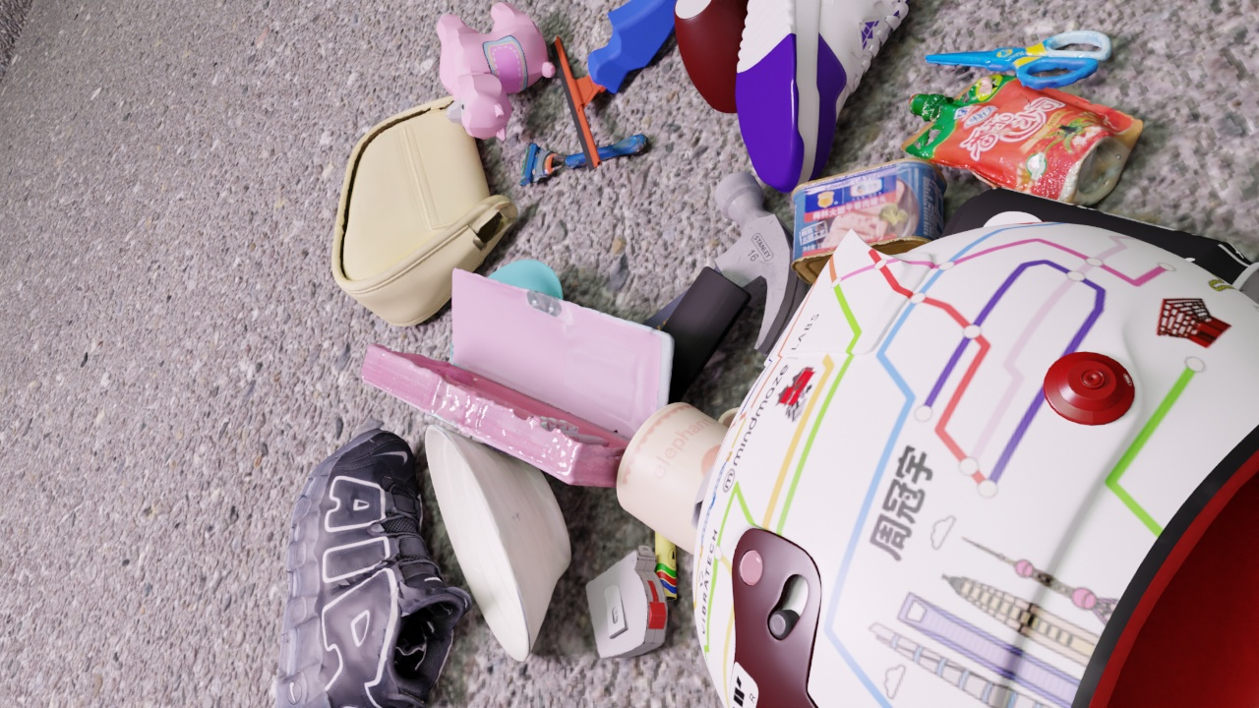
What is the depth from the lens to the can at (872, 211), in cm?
59.5
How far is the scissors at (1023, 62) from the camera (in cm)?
59.8
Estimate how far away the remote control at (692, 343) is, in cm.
63.2
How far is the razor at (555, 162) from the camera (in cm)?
82.5
